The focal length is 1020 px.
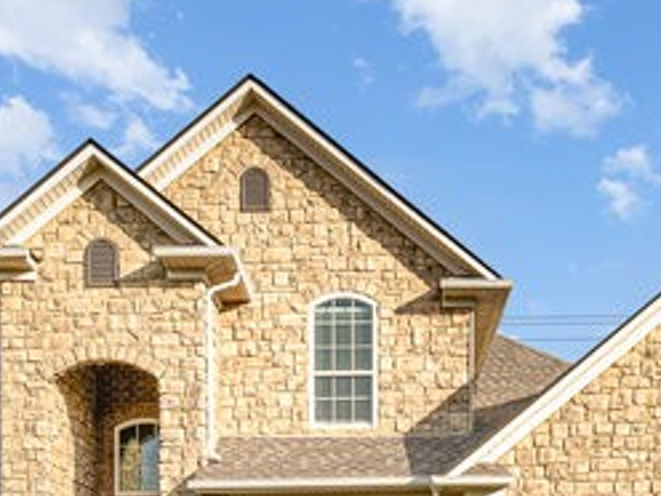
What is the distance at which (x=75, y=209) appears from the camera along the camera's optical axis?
48.1ft

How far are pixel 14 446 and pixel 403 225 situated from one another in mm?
6687

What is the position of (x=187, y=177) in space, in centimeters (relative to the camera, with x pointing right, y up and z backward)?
(-226, 109, -1674)

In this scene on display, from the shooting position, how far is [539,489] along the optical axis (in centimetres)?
1385

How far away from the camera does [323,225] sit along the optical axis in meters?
16.5

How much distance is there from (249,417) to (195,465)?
6.49 feet

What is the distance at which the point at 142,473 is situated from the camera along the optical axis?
16.4 meters

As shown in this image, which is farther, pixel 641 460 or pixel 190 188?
pixel 190 188

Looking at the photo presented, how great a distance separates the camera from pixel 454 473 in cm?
1346

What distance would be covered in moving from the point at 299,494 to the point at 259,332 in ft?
9.87

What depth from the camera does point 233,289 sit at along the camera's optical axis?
15.5m

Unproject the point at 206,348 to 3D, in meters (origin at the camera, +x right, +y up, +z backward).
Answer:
(-1.73, -1.42, -14.39)

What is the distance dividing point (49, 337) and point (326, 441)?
14.3ft

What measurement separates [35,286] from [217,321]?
2.85 m

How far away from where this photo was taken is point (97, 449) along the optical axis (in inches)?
644

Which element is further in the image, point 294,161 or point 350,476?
point 294,161

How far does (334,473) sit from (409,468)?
42.9 inches

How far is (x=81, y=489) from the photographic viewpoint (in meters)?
15.7

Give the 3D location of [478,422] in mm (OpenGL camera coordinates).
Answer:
(2389, -2817, -16171)

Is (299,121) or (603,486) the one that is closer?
(603,486)

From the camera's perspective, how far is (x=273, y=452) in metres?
15.1
